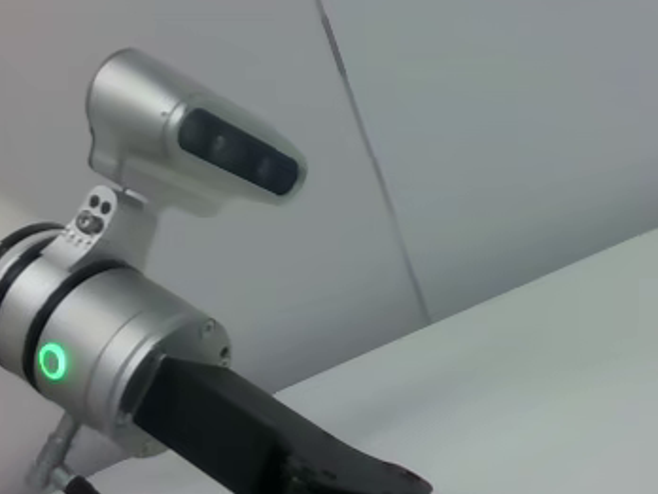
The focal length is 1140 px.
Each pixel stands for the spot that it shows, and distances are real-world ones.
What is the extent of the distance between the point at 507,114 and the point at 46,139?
32.8 cm

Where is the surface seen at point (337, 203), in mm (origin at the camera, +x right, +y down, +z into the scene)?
(6, -31, 829)

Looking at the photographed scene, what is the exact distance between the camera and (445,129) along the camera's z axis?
83.8 centimetres

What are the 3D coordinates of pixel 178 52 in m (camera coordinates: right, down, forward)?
(-0.100, -0.130, 0.777)

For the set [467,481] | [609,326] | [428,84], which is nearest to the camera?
[467,481]

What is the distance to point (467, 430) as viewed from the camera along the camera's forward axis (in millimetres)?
627

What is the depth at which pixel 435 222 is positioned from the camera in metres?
0.85

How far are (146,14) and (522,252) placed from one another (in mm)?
328

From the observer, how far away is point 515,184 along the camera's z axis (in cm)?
86.1

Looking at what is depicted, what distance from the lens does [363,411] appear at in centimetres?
70.9

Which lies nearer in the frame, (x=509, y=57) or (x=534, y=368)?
(x=534, y=368)

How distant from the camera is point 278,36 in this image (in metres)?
0.79

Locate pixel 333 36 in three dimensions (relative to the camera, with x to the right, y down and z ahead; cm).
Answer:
(0.3, -14.7, 80.3)

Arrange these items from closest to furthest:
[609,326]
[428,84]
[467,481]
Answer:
[467,481], [609,326], [428,84]

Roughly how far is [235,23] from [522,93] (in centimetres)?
22.0

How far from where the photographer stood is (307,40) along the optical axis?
799 mm

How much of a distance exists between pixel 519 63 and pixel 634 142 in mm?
116

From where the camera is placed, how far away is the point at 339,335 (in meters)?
0.85

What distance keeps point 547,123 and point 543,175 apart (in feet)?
0.13

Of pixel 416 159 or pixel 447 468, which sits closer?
pixel 447 468

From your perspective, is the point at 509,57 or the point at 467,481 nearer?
the point at 467,481

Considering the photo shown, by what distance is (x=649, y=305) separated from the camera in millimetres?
702

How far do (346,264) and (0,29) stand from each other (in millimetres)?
282
